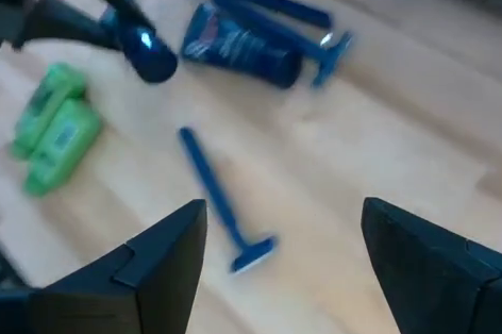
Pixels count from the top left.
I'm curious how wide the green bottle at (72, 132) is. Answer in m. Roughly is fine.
0.04 m

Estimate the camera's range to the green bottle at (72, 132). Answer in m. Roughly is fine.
Maybe 0.29 m.

